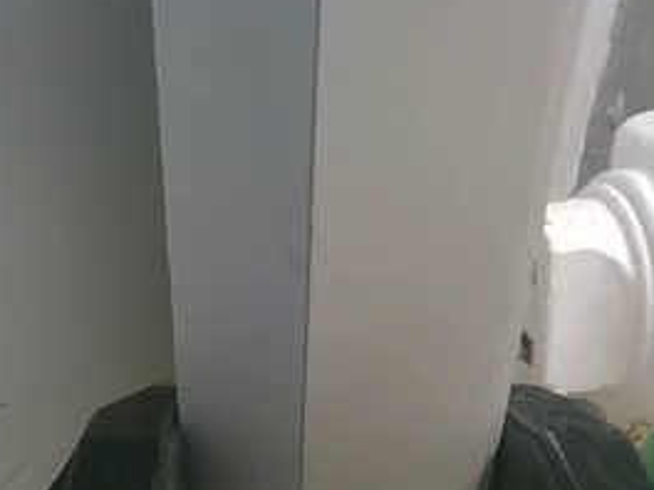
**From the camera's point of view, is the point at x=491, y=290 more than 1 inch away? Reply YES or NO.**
YES.

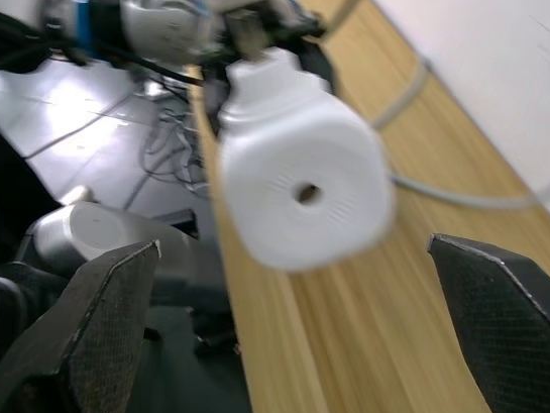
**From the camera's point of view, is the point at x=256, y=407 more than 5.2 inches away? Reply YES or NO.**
YES.

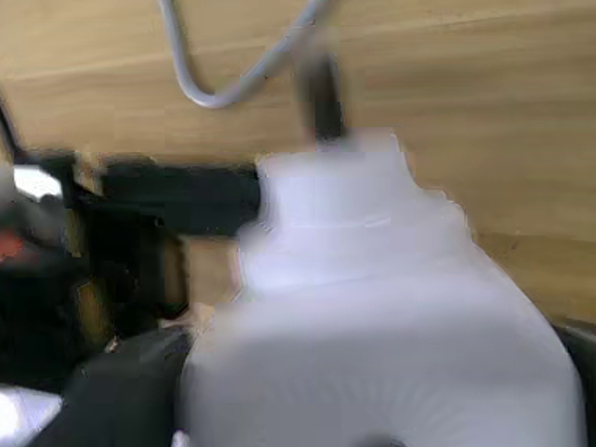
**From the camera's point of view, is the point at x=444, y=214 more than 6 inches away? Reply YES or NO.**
NO.

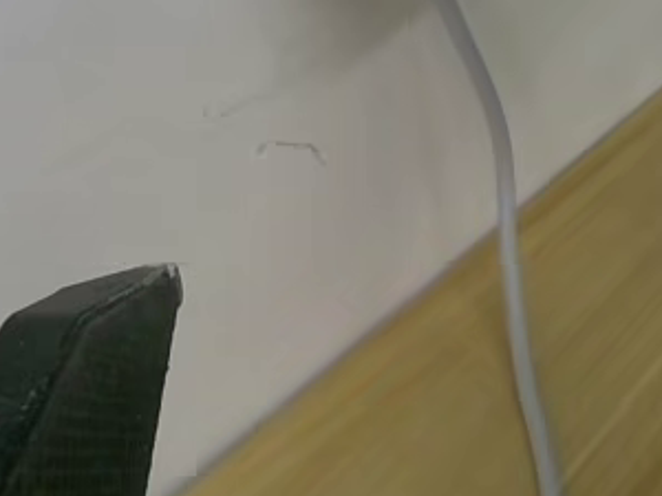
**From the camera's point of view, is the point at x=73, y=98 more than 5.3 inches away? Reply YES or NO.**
YES.

